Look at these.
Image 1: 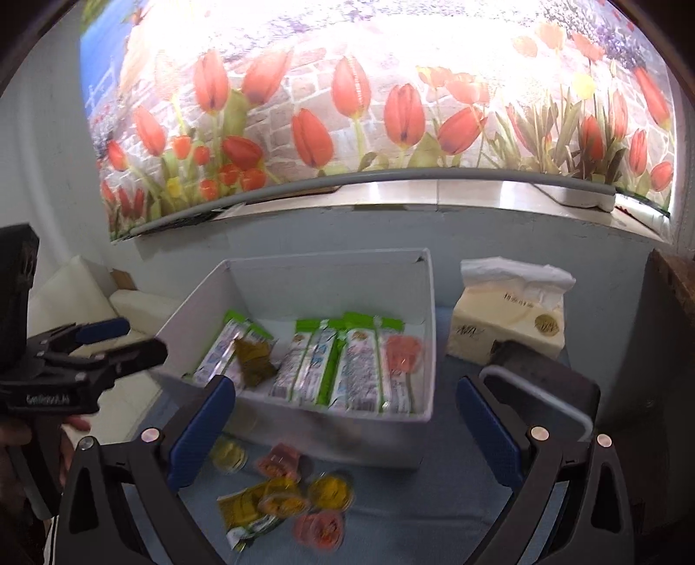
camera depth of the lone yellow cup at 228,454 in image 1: 0.25 m
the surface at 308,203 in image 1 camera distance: 0.48 m
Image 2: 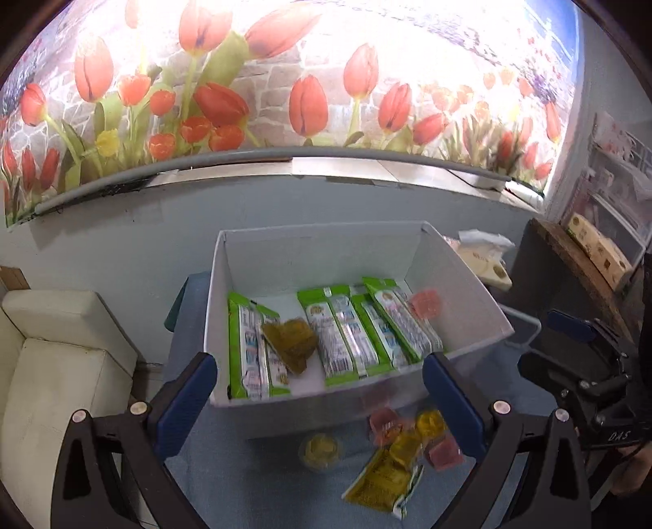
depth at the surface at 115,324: 0.58 m
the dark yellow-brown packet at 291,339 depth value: 0.27 m
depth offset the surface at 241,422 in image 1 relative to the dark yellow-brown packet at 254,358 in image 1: -0.09 m
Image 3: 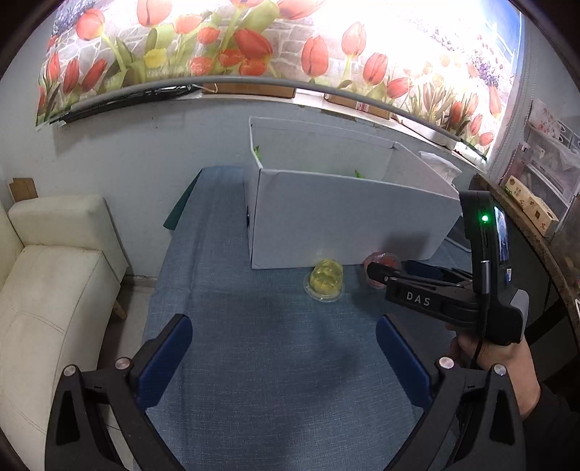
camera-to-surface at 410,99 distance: 0.41 m
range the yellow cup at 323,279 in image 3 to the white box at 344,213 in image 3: 0.07 m
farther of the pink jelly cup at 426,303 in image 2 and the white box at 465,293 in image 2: The pink jelly cup
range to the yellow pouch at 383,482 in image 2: 0.18 m
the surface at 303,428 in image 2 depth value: 0.22 m
